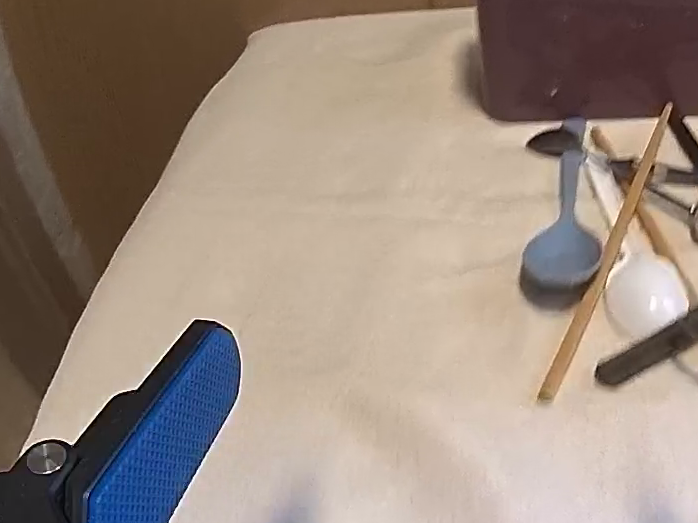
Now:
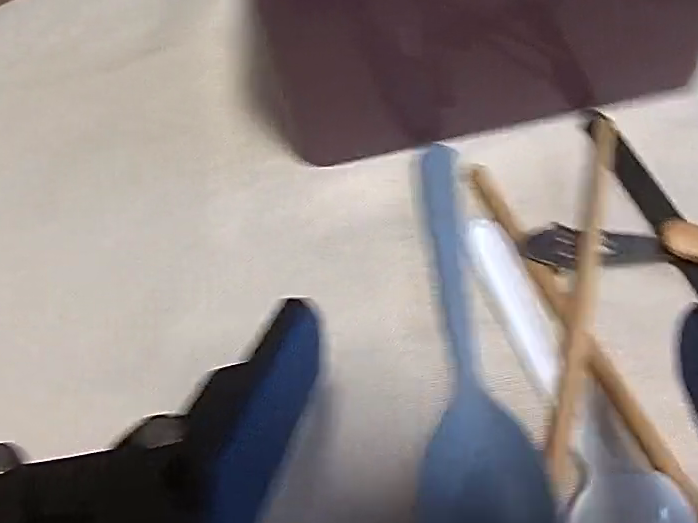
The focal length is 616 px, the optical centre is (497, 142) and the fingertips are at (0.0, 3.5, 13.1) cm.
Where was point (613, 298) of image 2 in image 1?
[661, 193]
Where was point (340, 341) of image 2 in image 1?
[500, 194]
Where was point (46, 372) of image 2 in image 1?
[304, 192]
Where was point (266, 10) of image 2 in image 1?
[482, 27]
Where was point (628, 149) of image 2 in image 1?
[688, 130]
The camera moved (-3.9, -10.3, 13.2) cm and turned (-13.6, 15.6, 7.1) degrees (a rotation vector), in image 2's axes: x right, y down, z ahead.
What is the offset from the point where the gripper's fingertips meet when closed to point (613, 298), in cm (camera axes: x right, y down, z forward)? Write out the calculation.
Match in image 1: (661, 193)
Lens distortion: small
Without the rotation = (661, 193) rotated by (13.6, -15.6, -7.1) degrees = (486, 36)
Disparity in y = 36 − 298 = -262 px
Pixels from centre = 36 − 142 = -106 px
Depth = (focal length × move down − pixels from centre × move ahead) / disparity = (616 × (-10.3) − (-106) × 13.2) / (-262) = (-6344.8 − (-1399.2)) / (-262) = -4945.6 / (-262) = 18.9 cm
Right of the camera ≈ 3.7 cm
Down from the camera ≈ 4.9 cm
Offset = (right, down, depth) − fingertips = (3.7, 4.9, 18.9) − (0.0, 3.5, 13.1) = (3.7, 1.4, 5.8) cm
Would closing now pinch that exact spot? no
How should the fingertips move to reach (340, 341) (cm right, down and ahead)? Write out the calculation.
Match in image 1: (500, 194)
Lens distortion: significant, but it mostly cancels in the depth
Without the rotation = (500, 194) rotated by (13.6, -15.6, -7.1) degrees = (325, 56)
Disparity in y = 56 − 341 = -285 px
Pixels from centre = 56 − 142 = -86 px
Depth = (focal length × move down − pixels from centre × move ahead) / disparity = (616 × (-10.3) − (-86) × 13.2) / (-285) = (-6344.8 − (-1135.2)) / (-285) = -5209.6 / (-285) = 18.3 cm
Right of the camera ≈ -4.9 cm
Down from the camera ≈ 6.2 cm
Offset = (right, down, depth) − fingertips = (-4.9, 6.2, 18.3) − (0.0, 3.5, 13.1) = (-4.9, 2.7, 5.2) cm
Would closing now pinch that exact spot? no
